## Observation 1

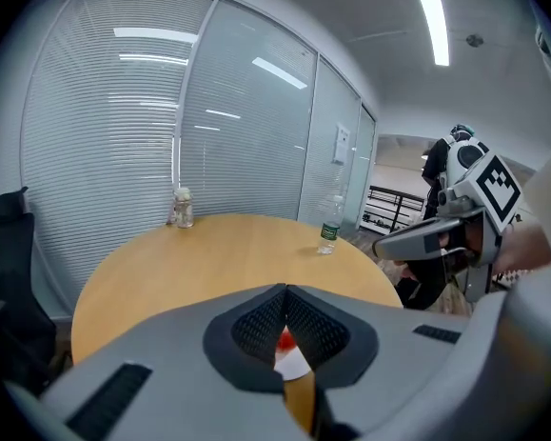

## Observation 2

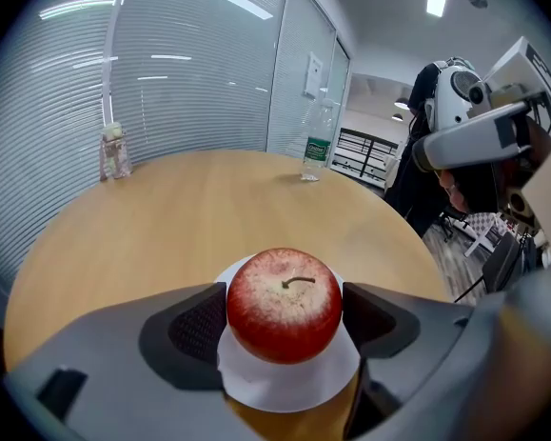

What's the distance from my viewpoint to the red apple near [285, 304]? about 6.2 cm
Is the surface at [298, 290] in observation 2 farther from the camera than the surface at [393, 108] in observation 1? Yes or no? no
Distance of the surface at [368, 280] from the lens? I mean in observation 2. about 15.4 cm
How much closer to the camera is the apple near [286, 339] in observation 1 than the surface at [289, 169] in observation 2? 28.5 cm
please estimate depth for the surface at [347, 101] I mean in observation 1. about 145.2 cm
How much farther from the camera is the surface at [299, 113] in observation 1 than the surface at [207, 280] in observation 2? 93.6 cm
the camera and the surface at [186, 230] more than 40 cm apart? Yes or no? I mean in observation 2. no
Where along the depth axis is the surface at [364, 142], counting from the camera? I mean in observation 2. about 260.3 cm
